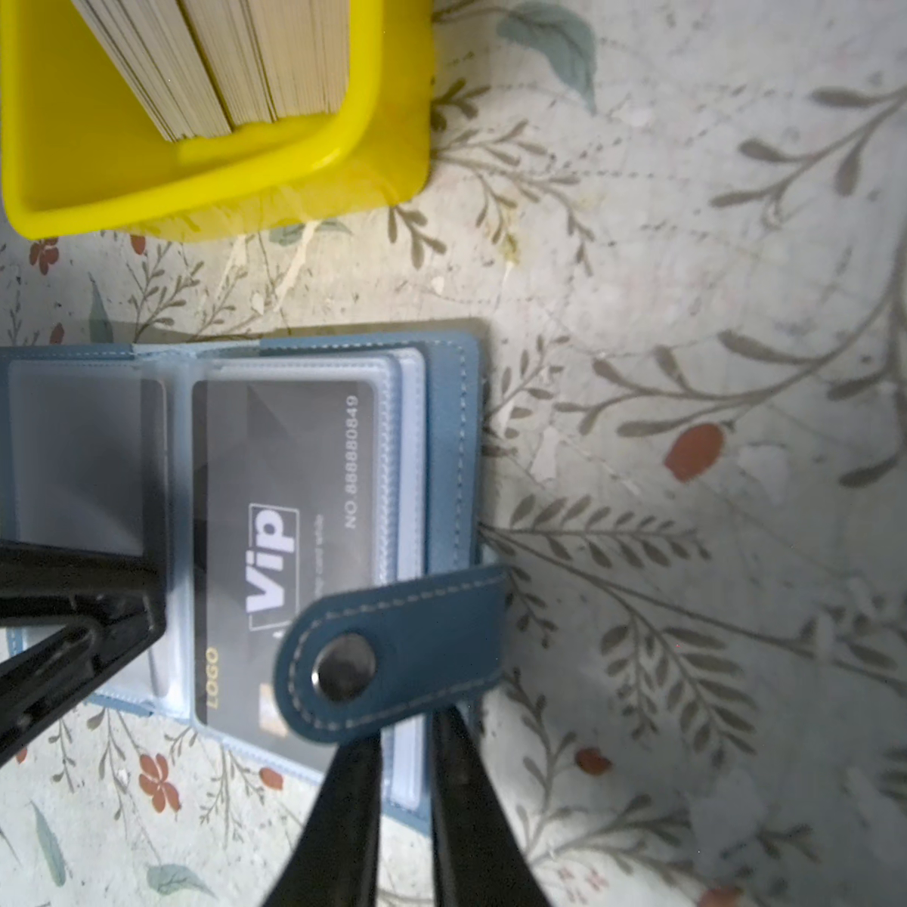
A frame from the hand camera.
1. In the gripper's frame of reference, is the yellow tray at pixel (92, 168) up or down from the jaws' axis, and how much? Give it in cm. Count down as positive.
-8.9
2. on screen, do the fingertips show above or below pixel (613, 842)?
Above.
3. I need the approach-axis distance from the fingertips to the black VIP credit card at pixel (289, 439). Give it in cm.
3.8
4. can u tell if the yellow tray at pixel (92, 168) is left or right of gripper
left
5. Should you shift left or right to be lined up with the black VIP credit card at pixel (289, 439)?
left
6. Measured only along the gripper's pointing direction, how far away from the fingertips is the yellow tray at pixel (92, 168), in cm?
7.2
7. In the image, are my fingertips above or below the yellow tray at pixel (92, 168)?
Below.
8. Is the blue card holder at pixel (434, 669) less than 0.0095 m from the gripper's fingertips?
No.
